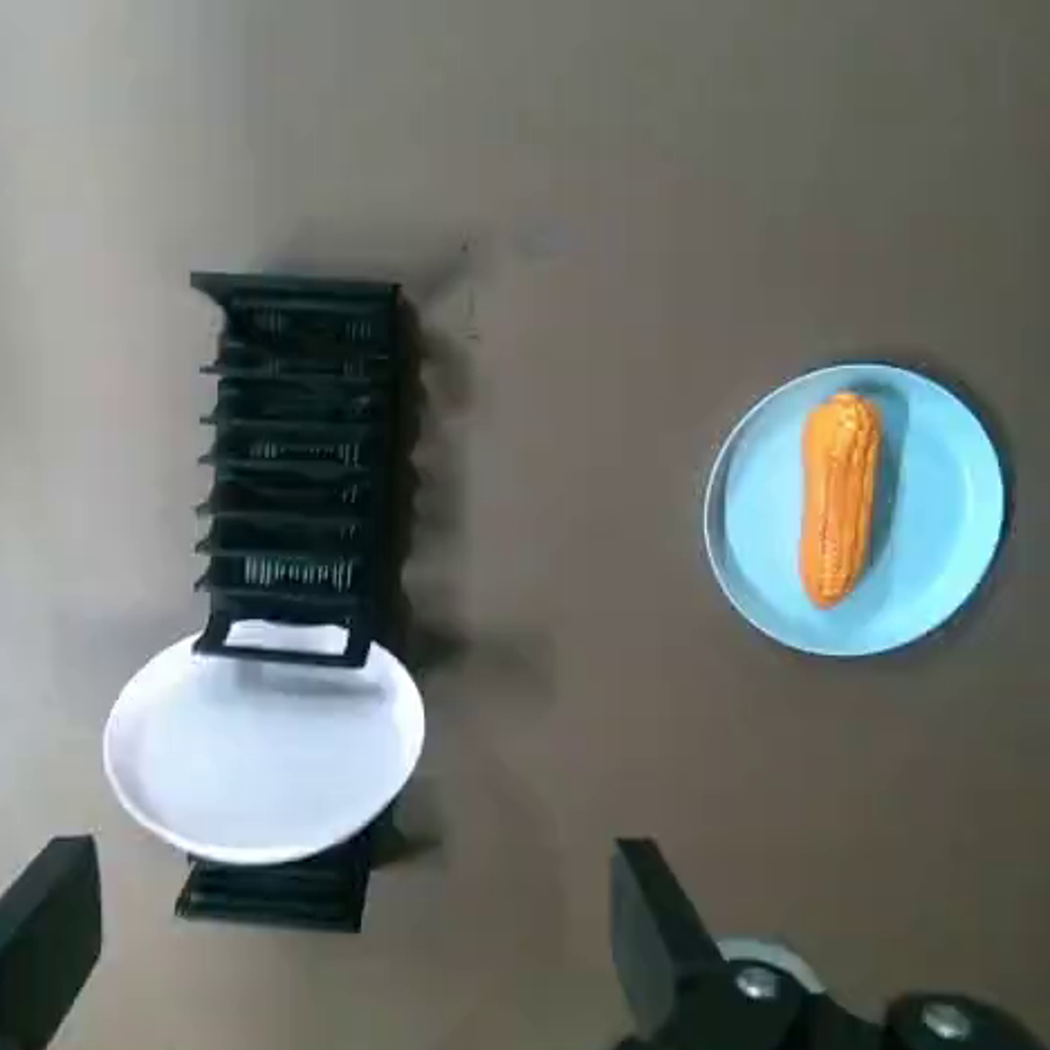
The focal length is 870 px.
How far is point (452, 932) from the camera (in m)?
0.622
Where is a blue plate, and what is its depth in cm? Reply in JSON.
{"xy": [936, 532], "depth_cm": 55.6}
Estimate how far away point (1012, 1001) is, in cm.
60.4
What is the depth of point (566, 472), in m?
0.567
